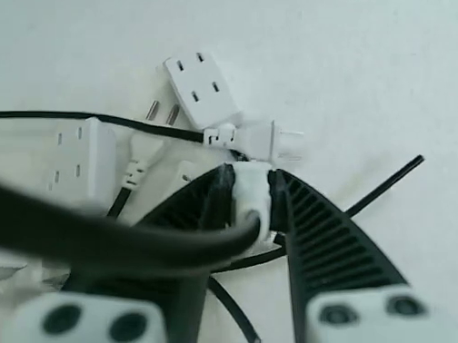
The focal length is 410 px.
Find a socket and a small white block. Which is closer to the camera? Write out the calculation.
Socket: at (201, 89), depth ≈ 22.3 cm
Small white block: at (252, 193), depth ≈ 12.6 cm
Depths: 12.6 < 22.3
Closer to the camera: small white block
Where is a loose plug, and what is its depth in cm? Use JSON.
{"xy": [264, 140], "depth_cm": 21.6}
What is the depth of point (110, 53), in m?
0.26
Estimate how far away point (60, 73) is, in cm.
25.7
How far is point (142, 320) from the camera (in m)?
0.07
